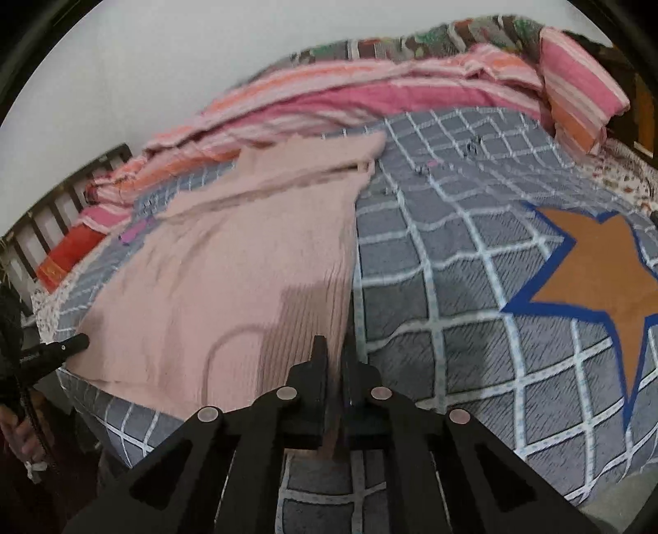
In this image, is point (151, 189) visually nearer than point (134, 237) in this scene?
No

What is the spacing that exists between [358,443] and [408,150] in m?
0.379

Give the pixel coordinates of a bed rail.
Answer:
(62, 197)

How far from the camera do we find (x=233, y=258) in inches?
7.75

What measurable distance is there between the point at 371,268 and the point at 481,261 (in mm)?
66

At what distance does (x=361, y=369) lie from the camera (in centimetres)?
9.5

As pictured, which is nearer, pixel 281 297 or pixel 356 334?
pixel 356 334

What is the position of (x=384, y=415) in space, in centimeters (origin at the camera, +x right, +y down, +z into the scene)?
(1.6, 4.4, 7.3)

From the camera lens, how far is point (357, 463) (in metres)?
0.090

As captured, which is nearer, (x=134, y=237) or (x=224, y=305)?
(x=224, y=305)

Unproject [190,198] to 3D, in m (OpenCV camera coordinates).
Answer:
(-0.252, -0.143, 0.378)

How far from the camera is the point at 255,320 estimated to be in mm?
148

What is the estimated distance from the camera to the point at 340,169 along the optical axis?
0.982 ft

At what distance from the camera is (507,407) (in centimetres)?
8.4

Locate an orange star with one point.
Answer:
[596,263]

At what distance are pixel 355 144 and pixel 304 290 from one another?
0.986 ft

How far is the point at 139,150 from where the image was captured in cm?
91.3

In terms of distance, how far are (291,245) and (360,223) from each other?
0.054 m

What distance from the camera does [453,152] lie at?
0.310m
